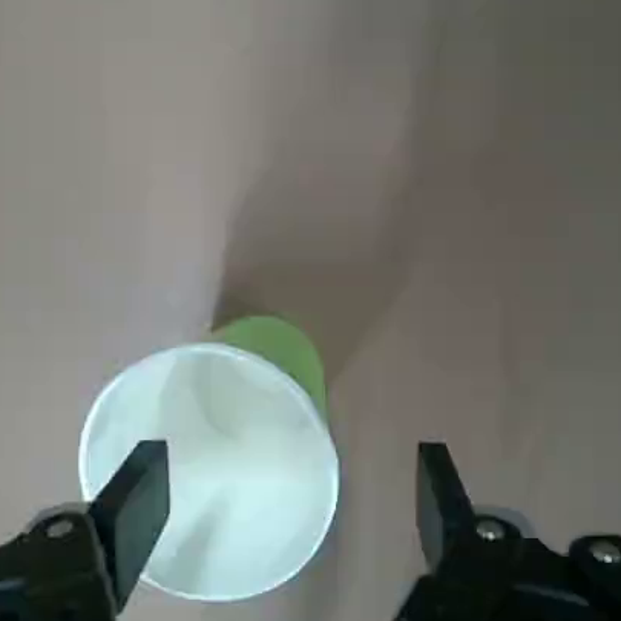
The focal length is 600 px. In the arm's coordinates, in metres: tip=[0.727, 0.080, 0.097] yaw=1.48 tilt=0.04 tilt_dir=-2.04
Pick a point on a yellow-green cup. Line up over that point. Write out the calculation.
Yellow-green cup: at (215, 468)
Where the gripper would land: (314, 385)
Error right in the image: about -0.037 m
Error up in the image: about -0.031 m
Image right, in the arm's axes = (cos(yaw), sin(yaw)) = (cos(1.48), sin(1.48)) = (0.091, 0.996)
Image up, in the arm's axes = (-sin(yaw), cos(yaw)) = (-0.996, 0.091)
Move = error right * image right + error up * image up = -0.037 * (0.091, 0.996) + (-0.031) * (-0.996, 0.091) = (0.028, -0.040) m
New position = tip + move = (0.727, 0.080) + (0.028, -0.040) = (0.755, 0.040) m
Distance to move = sqrt(0.028^2 + (-0.040)^2) = 0.049 m
Lined up to begin with (within 0.02 m)? 0.049 >= 0.02, so no
